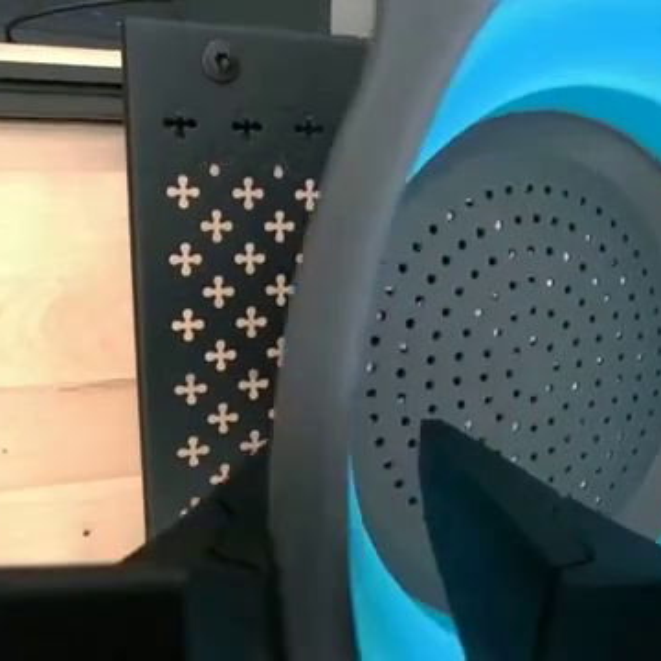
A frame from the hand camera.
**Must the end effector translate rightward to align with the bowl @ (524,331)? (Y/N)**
Y

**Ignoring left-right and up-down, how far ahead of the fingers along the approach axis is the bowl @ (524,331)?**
about 0.061 metres

